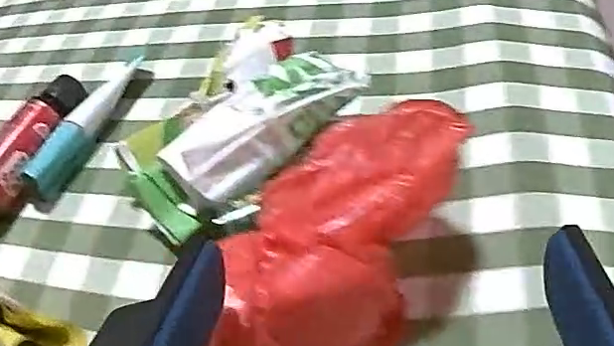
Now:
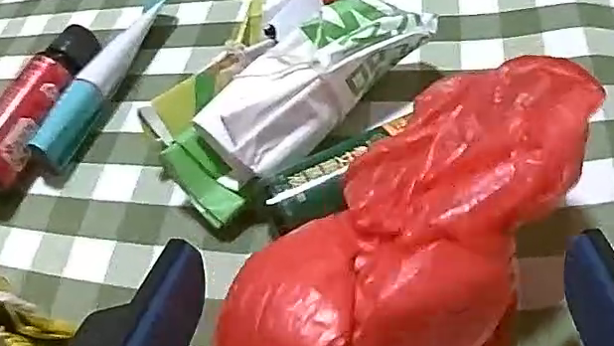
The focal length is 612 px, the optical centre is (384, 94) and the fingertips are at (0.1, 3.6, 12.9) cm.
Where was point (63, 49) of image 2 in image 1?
[54, 95]
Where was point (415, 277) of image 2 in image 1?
[305, 276]
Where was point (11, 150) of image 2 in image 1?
[6, 178]
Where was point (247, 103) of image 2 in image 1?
[203, 142]
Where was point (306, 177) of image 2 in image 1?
[246, 202]
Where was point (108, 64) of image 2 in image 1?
[93, 109]
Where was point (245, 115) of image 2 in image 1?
[201, 152]
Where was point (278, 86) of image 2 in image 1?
[229, 129]
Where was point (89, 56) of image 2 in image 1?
[77, 101]
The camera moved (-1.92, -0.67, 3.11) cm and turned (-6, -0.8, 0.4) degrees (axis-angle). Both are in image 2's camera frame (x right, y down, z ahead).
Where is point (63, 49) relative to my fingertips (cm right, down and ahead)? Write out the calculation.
Match in image 1: (54, 95)
Lens distortion: too large to triangulate
Estimated depth ≈ 20.0 cm
Right of the camera ≈ -11.7 cm
Down from the camera ≈ -1.6 cm
From the fingertips = (right, down, depth) - fingertips = (-11.7, -1.6, 20.0) - (0.1, 3.6, 12.9) = (-11.8, -5.2, 7.1) cm
Between the fingers? no
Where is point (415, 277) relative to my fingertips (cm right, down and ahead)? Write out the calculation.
Match in image 1: (305, 276)
Lens distortion: small
Without the rotation = (305, 276) rotated by (6, 0.8, -0.4) degrees = (317, 208)
Shift in x = 317 - 415 = -98 px
Pixels from centre = 317 - 384 = -67 px
Depth = (focal length * move right - pixels from centre * move ahead) / shift = (612 * (-1.92) - (-67) * 3.11) / (-98) = (-1175.04 - (-208.37)) / (-98) = -966.67 / (-98) = 9.9 cm
Right of the camera = (x - centre x) * depth / focal length = (415 - 384) * 9.9 / 612 = 0.5 cm
Down from the camera = (y - centre y) * depth / focal length = (277 - 94) * 9.9 / 612 = 3.0 cm
From the fingertips = (right, down, depth) - fingertips = (0.5, 3.0, 9.9) - (0.1, 3.6, 12.9) = (0.4, -0.6, -3.0) cm
Between the fingers? maybe
